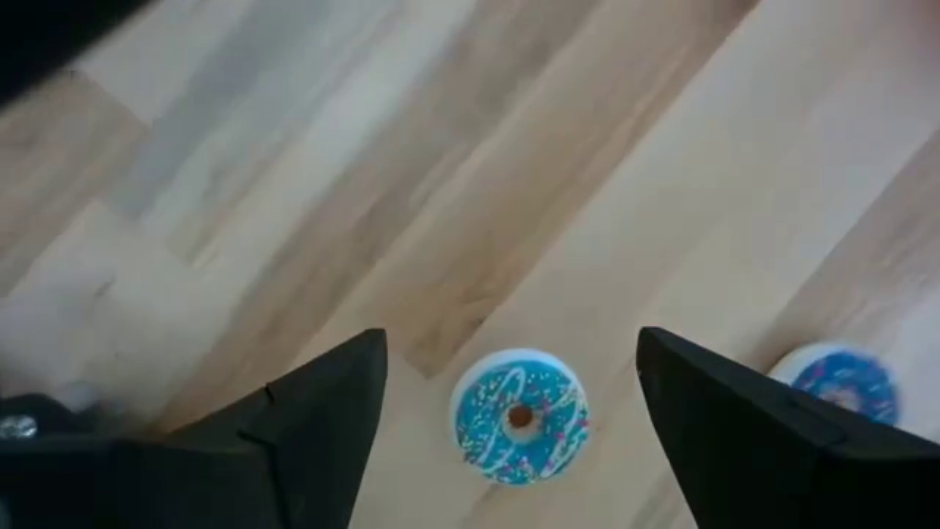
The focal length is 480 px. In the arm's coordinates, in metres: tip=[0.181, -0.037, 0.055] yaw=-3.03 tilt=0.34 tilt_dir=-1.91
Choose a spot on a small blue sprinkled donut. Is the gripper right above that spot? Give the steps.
Small blue sprinkled donut: pixel (517, 401)
Spot straight below the gripper: (474, 312)
Gap right in the picture: about 0.012 m
Gap up in the picture: about -0.029 m
Picture right, in the arm's axes = (cos(yaw), sin(yaw)) = (cos(-3.03), sin(-3.03)) = (-0.994, -0.111)
Picture up, in the arm's axes = (-sin(yaw), cos(yaw)) = (0.111, -0.994)
Move = gap right * picture right + gap up * picture up = 0.012 * (-0.994, -0.111) + (-0.029) * (0.111, -0.994) = (-0.015, 0.027) m
Target = tip + move = (0.181, -0.037) + (-0.015, 0.027) = (0.166, -0.010) m
Length of the move = sqrt((-0.015)^2 + 0.027^2) = 0.031 m
Lined up (within 0.02 m)? 0.031 >= 0.02, so no
